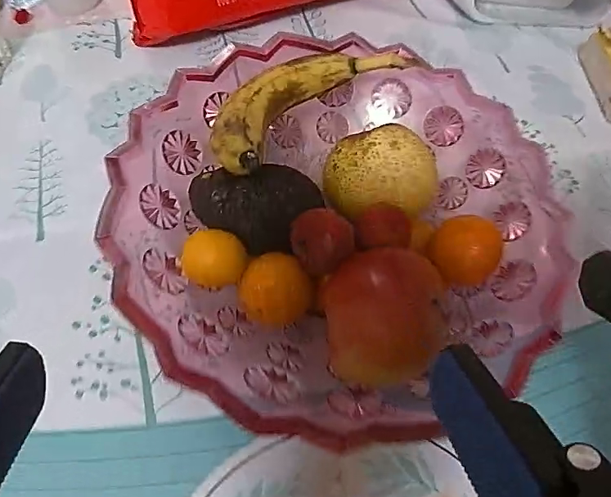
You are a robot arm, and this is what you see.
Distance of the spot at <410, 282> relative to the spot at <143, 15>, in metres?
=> Roughly 0.322 metres.
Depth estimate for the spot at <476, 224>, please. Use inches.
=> About 11.1 inches.
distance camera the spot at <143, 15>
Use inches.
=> I'd say 15.0 inches.
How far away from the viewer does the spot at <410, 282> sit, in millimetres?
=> Roughly 226 millimetres.
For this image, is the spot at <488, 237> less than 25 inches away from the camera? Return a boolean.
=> True
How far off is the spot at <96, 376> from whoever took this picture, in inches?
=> 10.7 inches from the camera.
